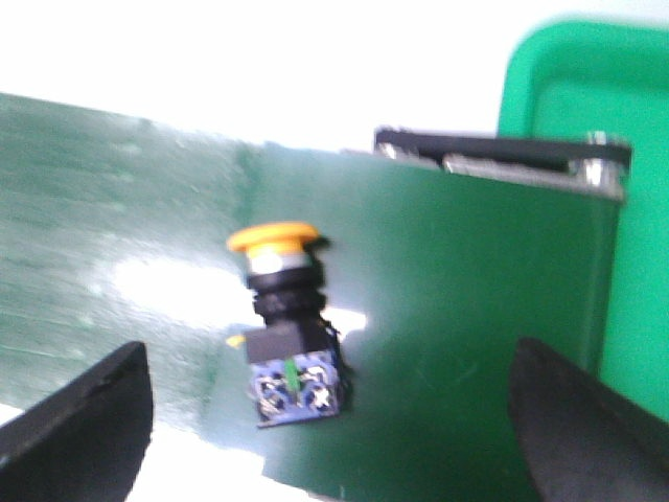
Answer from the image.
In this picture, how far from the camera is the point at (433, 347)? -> The point at (433, 347) sits about 223 millimetres away.
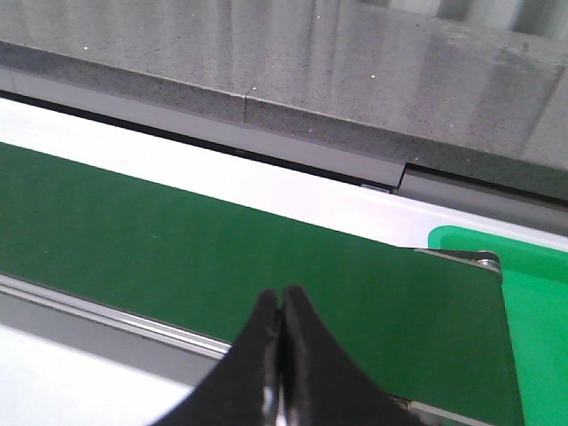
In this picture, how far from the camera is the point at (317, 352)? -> The point at (317, 352) sits about 82 millimetres away.
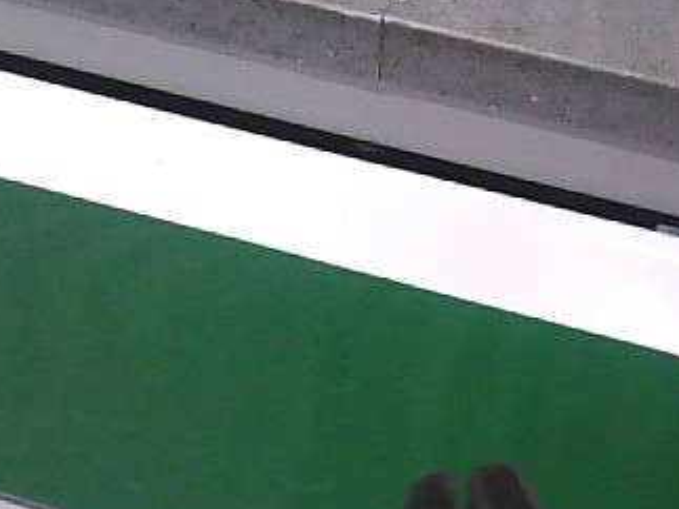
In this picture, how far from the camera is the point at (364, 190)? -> The point at (364, 190) sits about 595 millimetres away.
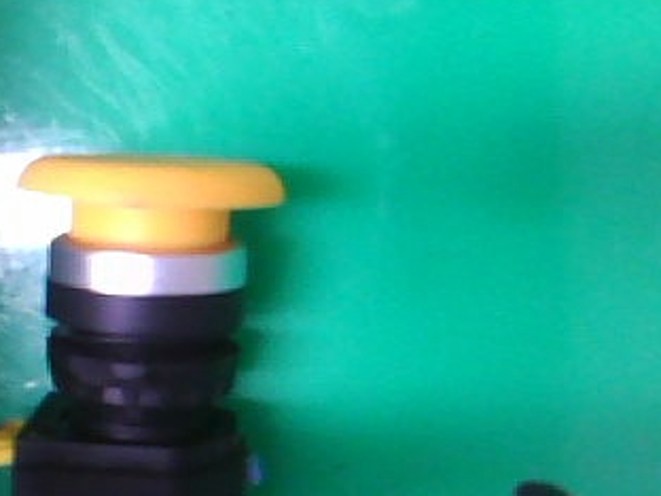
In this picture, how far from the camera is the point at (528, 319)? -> The point at (528, 319) sits about 184 millimetres away.
